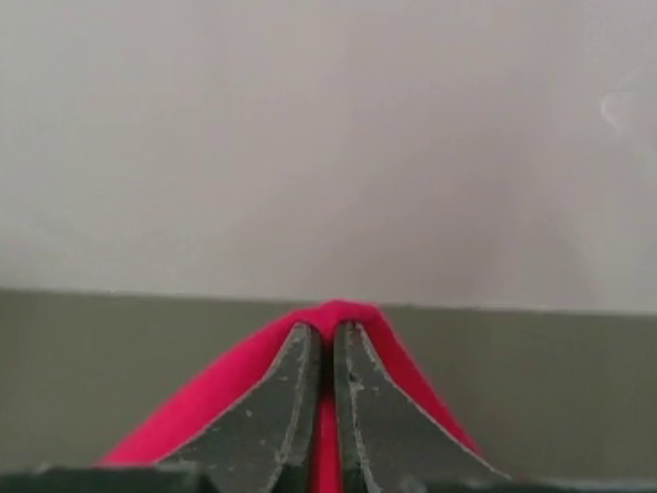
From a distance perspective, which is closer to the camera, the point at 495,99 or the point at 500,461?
the point at 495,99

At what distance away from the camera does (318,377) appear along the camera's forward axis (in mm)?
112

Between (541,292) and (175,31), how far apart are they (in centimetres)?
23.8

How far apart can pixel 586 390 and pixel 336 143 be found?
19.3 centimetres

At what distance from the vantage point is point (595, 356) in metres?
0.380

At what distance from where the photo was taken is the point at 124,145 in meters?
0.344

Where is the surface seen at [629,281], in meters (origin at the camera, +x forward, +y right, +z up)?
(0.358, 0.156, -0.018)

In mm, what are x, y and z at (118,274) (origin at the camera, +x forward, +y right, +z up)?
(480, -143, -19)

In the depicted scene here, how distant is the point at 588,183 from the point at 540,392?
5.30 inches

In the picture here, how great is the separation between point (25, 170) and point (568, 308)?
0.312m

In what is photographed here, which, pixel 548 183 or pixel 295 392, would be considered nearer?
pixel 295 392

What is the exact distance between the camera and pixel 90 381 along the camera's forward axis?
1.570ft

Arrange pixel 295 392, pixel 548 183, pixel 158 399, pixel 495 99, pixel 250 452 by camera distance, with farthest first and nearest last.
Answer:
pixel 158 399
pixel 548 183
pixel 495 99
pixel 295 392
pixel 250 452

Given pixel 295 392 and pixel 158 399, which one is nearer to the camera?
pixel 295 392

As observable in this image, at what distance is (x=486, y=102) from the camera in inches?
10.52

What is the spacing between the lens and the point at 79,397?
18.67 inches

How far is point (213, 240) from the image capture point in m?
0.411

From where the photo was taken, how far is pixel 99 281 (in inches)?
19.66

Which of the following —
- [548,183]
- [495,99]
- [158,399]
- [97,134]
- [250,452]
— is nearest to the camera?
[250,452]

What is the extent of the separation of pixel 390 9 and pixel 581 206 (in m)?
0.133

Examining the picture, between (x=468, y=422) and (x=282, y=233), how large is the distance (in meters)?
0.146

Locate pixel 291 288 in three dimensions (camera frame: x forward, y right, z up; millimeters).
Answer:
(444, -23, -26)

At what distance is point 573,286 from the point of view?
14.66 inches
